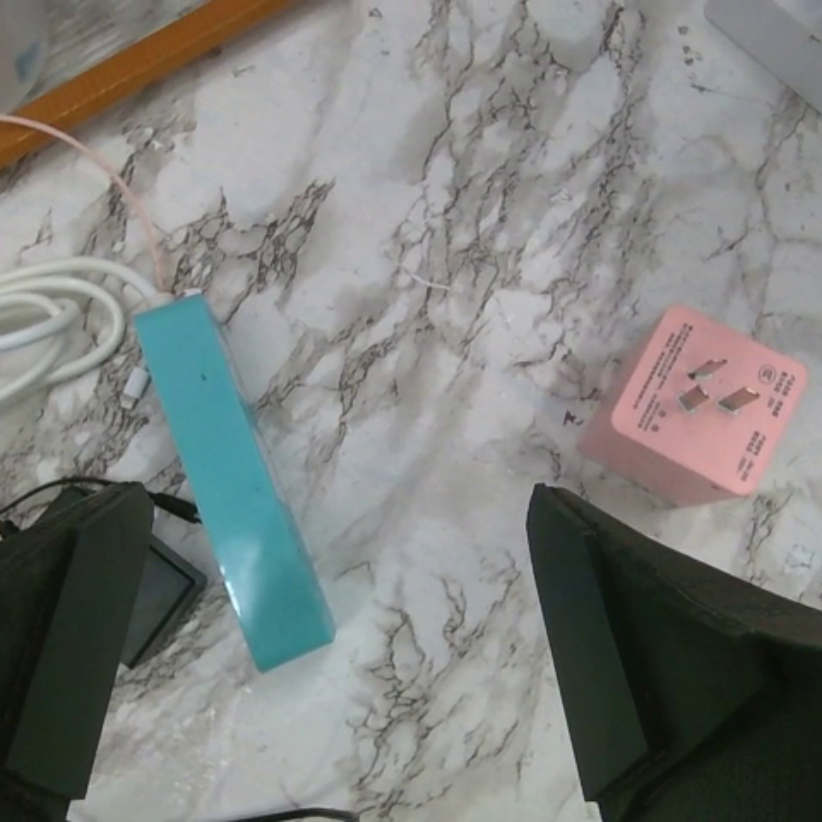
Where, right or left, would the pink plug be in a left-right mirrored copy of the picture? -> left
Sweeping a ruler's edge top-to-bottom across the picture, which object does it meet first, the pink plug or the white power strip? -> the white power strip
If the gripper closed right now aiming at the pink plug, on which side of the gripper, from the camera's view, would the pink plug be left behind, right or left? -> right
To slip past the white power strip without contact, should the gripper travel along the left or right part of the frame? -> left
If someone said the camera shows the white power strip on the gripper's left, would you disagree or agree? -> disagree
